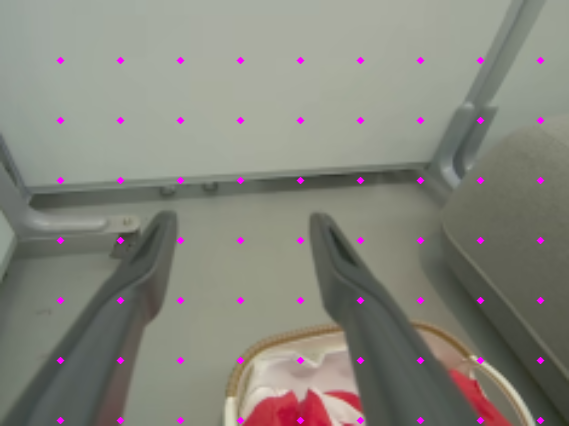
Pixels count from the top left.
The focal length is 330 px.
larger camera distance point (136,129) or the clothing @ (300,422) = point (136,129)
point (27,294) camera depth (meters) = 0.514
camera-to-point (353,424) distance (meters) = 0.392
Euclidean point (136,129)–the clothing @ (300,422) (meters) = 0.534
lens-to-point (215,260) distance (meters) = 0.640
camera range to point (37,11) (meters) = 0.408
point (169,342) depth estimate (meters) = 0.506
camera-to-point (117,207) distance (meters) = 0.701
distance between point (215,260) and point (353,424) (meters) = 0.361
